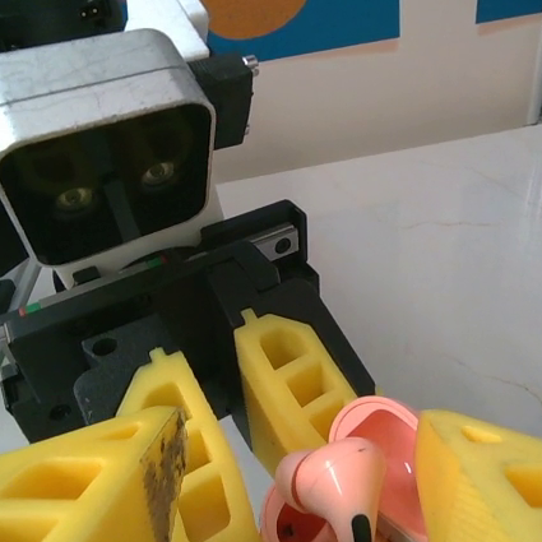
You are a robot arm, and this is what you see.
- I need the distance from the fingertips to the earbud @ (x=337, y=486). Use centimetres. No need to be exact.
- 1 cm
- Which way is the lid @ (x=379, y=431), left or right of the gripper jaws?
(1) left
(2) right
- 2
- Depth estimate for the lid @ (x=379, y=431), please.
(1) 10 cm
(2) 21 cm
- 1
